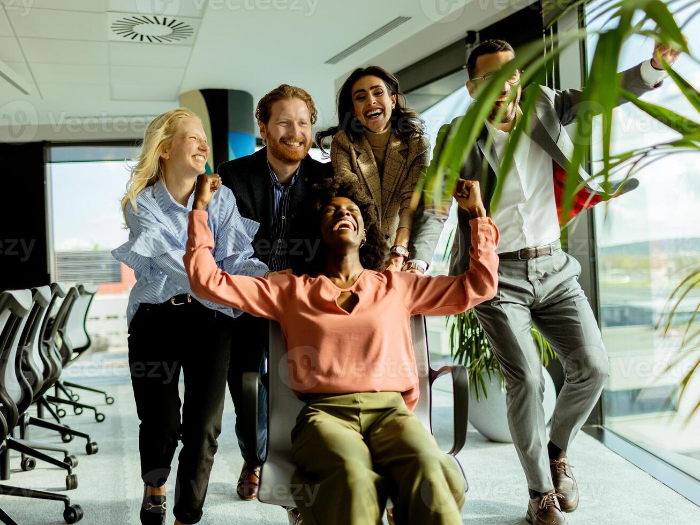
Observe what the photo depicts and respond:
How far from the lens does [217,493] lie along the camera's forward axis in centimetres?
298

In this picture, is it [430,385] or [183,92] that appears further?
[183,92]

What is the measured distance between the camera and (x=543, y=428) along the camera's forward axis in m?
2.36

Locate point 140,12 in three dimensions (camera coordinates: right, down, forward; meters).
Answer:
(-1.47, -1.75, 4.42)

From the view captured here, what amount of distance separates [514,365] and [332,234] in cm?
87

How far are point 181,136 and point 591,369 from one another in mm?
1722

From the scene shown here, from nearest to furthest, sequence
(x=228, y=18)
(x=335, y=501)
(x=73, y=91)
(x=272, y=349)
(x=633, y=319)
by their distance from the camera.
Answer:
(x=335, y=501) < (x=272, y=349) < (x=633, y=319) < (x=228, y=18) < (x=73, y=91)

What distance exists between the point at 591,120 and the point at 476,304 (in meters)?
0.81

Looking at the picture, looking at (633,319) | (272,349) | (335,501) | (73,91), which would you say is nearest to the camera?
(335,501)

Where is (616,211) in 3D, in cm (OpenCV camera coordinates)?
(151, -29, 363)

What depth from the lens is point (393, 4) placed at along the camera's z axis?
4.56 metres

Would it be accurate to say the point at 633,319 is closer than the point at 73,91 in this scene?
Yes

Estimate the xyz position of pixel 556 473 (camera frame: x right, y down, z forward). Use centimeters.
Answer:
(81, 83, 250)

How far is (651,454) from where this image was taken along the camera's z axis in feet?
11.0

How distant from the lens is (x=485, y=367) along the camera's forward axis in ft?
12.1

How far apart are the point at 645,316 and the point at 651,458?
0.73m

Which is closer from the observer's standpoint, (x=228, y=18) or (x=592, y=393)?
(x=592, y=393)

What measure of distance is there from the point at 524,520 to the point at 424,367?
0.89 m

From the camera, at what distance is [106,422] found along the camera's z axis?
15.1 ft

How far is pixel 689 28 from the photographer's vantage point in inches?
115

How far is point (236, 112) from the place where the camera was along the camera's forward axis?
21.6ft

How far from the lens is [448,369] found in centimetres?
202

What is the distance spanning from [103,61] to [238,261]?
4097 mm
